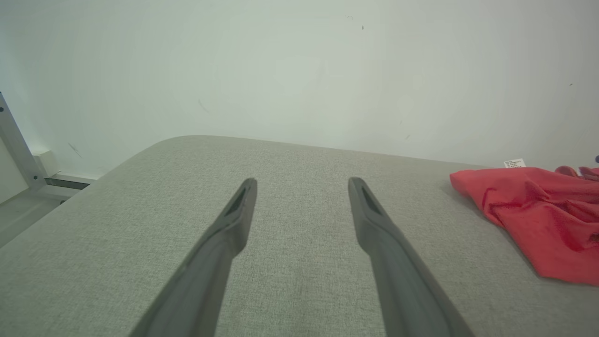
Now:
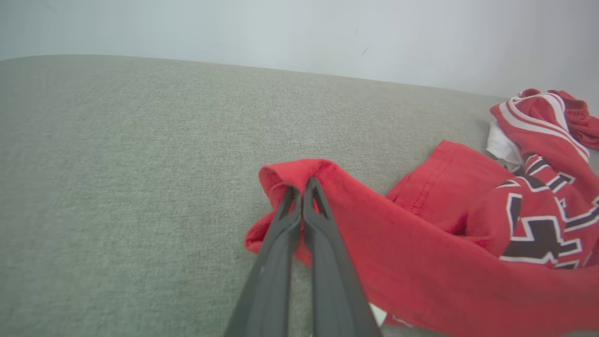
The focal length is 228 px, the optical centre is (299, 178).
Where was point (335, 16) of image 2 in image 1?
[383, 113]
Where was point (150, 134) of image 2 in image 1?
[267, 181]
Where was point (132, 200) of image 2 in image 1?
[260, 210]
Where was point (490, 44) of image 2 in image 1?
[527, 128]
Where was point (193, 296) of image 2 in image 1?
[289, 255]
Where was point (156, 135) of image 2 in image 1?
[270, 181]
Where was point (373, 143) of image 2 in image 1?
[400, 197]
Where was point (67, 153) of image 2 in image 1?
[228, 186]
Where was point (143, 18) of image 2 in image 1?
[255, 115]
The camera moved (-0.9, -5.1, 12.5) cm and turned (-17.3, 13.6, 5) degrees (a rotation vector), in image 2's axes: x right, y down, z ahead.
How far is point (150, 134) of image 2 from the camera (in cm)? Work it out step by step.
Same point in image 1: (267, 181)
Lens distortion: small
Corrected for the turn = (267, 181) rotated by (17.3, -13.6, -5) degrees = (203, 114)
Disparity in x = 203 - 150 = 53 px
Pixels from centre = 203 - 299 = -96 px
Depth = (focal length * move right - pixels from centre * move ahead) / disparity = (228 * (-0.9) - (-96) * 12.5) / 53 = (-205.2 - (-1200)) / 53 = 994.8 / 53 = 18.8 cm
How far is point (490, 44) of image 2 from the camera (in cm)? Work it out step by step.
Same point in image 1: (527, 128)
Lens distortion: too large to triangulate
Estimated depth ~ 53.6 cm
